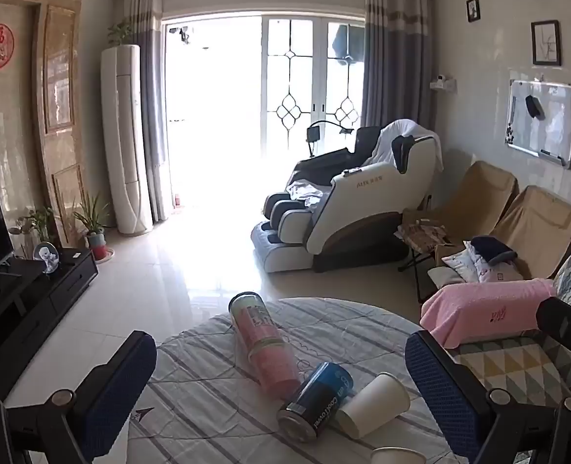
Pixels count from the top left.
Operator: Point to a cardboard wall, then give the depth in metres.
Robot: not in frame
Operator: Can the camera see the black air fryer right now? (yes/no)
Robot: no
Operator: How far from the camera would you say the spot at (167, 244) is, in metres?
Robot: 2.39 m
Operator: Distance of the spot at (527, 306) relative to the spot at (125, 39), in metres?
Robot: 3.35 m
